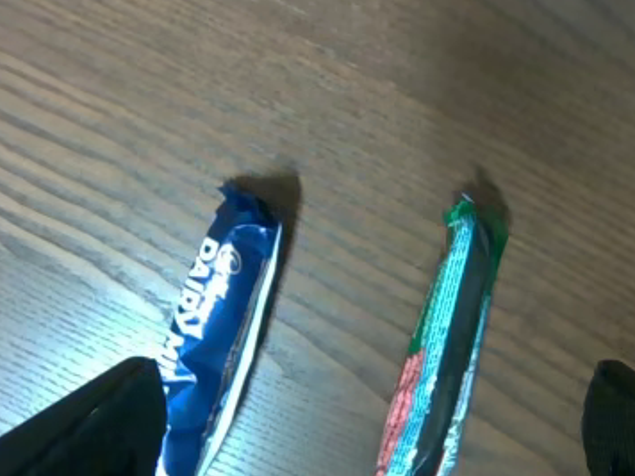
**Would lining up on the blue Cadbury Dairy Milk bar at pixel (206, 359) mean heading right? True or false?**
False

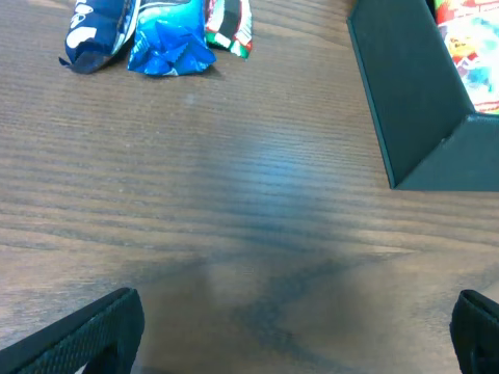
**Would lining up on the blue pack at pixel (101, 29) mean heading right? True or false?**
False

